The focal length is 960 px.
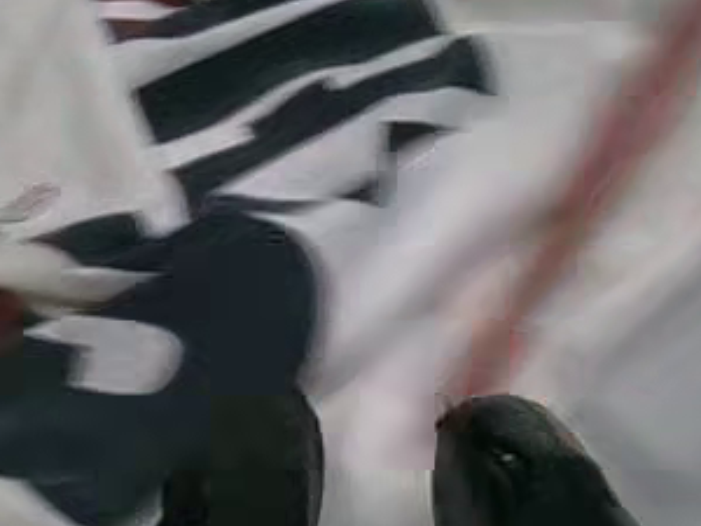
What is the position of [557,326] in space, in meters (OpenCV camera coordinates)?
(0.041, 0.013, 0.191)

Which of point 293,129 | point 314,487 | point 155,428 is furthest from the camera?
point 293,129

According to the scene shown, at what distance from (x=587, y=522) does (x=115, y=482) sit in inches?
4.36

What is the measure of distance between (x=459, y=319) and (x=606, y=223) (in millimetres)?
40

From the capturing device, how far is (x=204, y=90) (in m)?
0.253

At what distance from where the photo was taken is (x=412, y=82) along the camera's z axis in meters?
0.244

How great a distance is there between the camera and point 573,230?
20.8 centimetres

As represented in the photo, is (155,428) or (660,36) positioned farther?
(660,36)

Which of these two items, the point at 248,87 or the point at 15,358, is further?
the point at 248,87

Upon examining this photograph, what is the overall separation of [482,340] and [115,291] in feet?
0.248

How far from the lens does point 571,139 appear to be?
22.7 cm

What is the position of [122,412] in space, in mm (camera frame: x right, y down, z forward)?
(-42, 28, 169)

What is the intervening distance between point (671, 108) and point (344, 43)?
0.085 m

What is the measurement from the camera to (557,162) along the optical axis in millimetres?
222

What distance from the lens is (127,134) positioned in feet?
0.787

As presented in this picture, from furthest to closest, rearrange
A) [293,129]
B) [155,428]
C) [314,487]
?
1. [293,129]
2. [155,428]
3. [314,487]

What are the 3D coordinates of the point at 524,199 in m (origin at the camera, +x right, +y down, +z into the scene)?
(0.038, -0.013, 0.215)

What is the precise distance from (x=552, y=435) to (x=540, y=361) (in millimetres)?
105

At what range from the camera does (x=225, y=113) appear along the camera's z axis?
243 millimetres

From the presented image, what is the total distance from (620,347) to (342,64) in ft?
0.359

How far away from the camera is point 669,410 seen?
17.5 centimetres

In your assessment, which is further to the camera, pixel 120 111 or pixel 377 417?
pixel 120 111

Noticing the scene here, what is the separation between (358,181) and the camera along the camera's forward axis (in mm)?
220
